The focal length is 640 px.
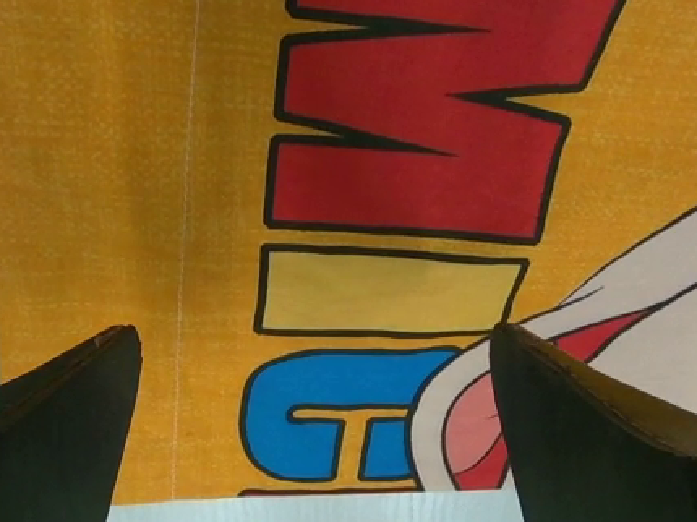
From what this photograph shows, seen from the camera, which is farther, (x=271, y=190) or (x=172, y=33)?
(x=271, y=190)

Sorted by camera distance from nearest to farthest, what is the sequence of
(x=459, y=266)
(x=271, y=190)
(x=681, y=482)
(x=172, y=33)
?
(x=681, y=482)
(x=172, y=33)
(x=271, y=190)
(x=459, y=266)

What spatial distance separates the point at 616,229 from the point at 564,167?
0.092 ft

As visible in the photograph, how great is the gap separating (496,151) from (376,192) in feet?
0.103

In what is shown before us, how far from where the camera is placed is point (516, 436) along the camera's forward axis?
0.132m

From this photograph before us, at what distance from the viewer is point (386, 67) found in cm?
14.2

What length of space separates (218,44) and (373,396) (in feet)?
0.374

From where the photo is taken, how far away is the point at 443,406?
8.07 inches

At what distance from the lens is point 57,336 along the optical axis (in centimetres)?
16.2

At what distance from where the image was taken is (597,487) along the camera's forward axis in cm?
9.4

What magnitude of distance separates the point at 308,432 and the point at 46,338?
0.275 feet

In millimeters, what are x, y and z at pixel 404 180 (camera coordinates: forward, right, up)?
(159, 14, 20)

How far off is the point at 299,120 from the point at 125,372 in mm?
68

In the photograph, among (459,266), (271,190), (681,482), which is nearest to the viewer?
(681,482)

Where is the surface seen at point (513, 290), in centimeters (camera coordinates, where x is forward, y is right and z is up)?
(18.5, 4.7, -0.9)

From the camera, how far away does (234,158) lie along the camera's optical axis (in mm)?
146

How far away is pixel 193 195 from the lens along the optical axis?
14.8cm

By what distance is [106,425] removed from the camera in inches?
4.88

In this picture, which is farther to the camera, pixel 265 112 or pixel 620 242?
pixel 620 242

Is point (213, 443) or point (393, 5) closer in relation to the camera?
point (393, 5)

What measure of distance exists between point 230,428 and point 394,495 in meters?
0.069

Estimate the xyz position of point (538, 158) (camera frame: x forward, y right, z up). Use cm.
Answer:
(16.2, 4.8, 2.6)

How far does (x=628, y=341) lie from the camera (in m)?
0.206
